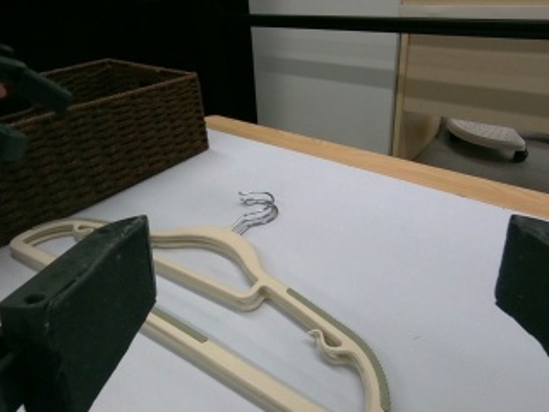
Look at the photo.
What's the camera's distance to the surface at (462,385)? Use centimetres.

The camera is 24.6 cm from the surface at (462,385).

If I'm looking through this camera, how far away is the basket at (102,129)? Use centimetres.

It's 47.1 cm away.

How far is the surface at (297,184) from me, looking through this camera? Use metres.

0.496 m from the camera.

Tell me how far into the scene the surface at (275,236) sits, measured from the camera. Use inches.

15.9 in.

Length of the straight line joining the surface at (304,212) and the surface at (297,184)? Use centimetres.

Around 6.7 cm.

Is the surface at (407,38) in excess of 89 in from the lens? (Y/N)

N.

